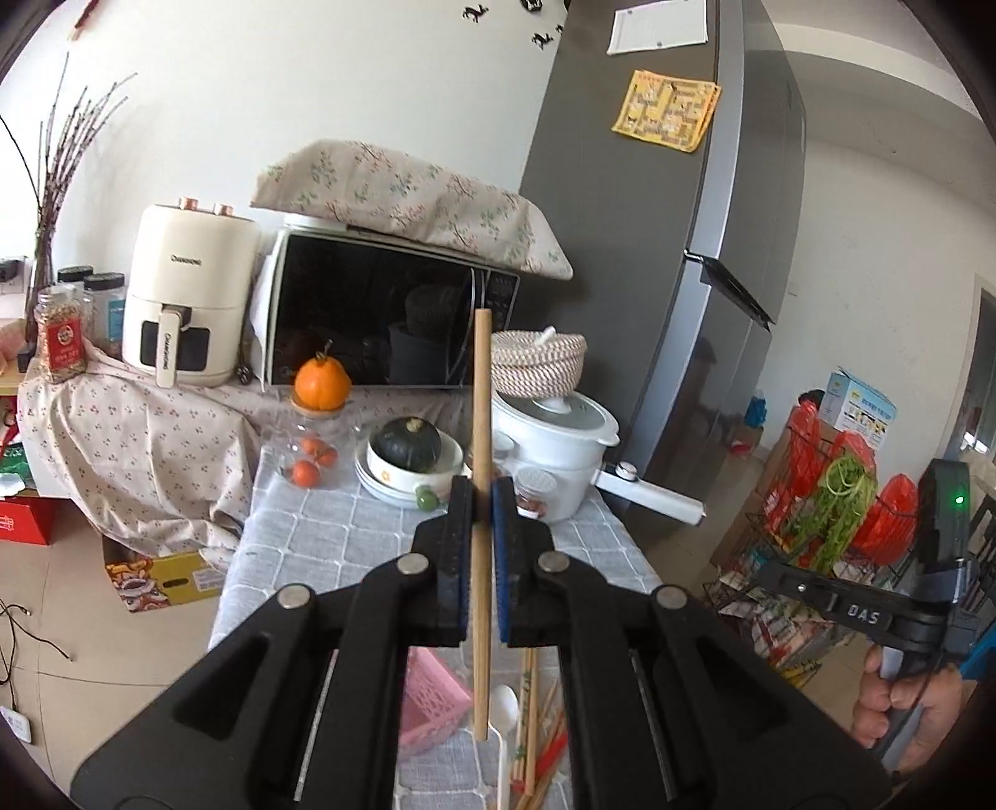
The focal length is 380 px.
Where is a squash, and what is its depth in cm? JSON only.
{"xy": [409, 442], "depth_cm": 55.7}
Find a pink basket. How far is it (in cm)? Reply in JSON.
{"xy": [437, 701], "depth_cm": 24.0}
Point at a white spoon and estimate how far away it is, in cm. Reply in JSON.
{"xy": [503, 707], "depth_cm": 28.3}
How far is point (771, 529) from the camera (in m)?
0.510
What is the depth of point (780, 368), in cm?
214.7
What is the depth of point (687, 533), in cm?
120.2
